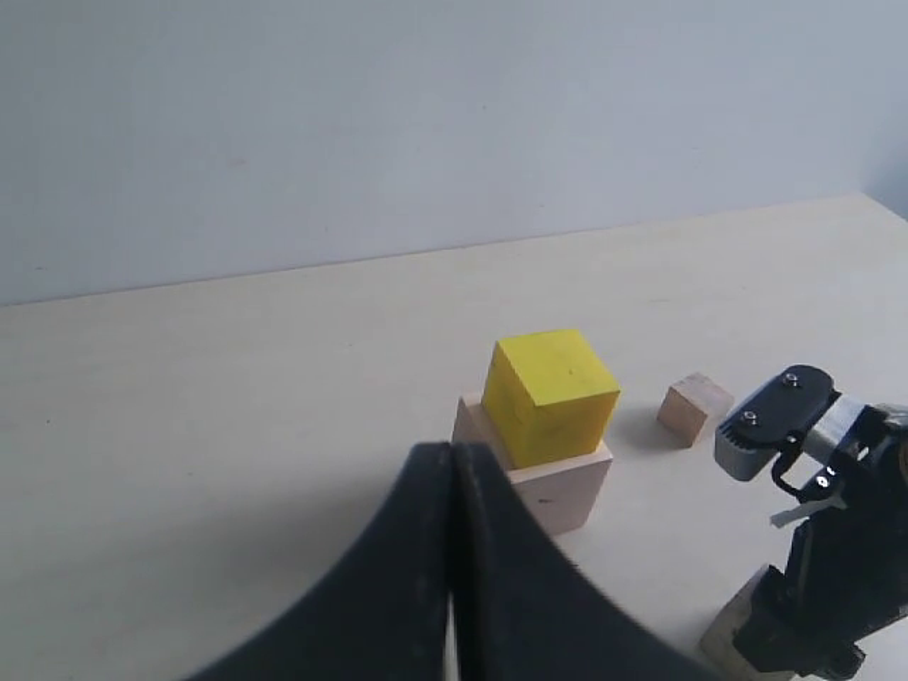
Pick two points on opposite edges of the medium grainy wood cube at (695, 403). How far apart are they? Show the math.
Actual size ≈ 5.3 cm
Edges: (675, 431), (712, 381)
Size in pixels = √((712 − 675)² + (431 − 381)²) = 62 px
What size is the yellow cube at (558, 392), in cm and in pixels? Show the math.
Actual size ≈ 9.0 cm
Edges: (485, 409), (615, 380)
Size in pixels = √((615 − 485)² + (409 − 380)²) = 133 px
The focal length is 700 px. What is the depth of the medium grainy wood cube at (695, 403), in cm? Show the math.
Distance = focal length × actual size / size in pixels = 700 × 5.3 / 62 = 59.8 cm
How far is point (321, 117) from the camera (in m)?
0.61
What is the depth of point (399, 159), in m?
0.67
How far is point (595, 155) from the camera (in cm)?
76.4
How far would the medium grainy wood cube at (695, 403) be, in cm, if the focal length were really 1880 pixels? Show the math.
Distance = focal length × actual size / size in pixels = 1880 × 5.3 / 62 = 160.7 cm
